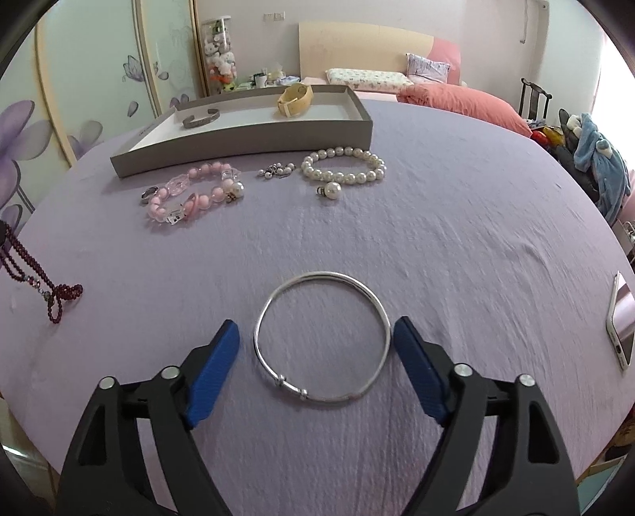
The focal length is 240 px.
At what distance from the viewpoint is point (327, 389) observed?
0.336 feet

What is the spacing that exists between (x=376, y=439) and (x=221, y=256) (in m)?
0.138

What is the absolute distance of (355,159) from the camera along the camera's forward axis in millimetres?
226

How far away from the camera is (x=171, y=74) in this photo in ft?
3.679

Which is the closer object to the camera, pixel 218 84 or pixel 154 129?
pixel 154 129

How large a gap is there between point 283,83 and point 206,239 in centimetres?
195.7

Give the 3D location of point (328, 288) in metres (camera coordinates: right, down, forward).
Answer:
(0.007, 0.017, 0.137)

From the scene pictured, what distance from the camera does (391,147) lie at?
0.809 feet

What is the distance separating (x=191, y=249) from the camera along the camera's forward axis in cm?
15.7

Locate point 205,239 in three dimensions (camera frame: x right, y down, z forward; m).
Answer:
(-0.079, -0.013, 0.162)

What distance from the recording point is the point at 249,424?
9.1 centimetres

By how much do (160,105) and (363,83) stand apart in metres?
1.382

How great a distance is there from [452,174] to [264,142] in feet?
0.643

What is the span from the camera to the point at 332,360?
0.111 metres

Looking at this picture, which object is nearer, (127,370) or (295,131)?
(127,370)

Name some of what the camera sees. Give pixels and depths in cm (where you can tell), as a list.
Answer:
- pearl bracelet [343, 164]
- phone [621, 327]
- loose pearl pendant [330, 191]: 18.2 cm
- thin silver bangle [321, 337]

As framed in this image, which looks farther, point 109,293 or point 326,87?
point 326,87

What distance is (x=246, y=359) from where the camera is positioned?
0.112m
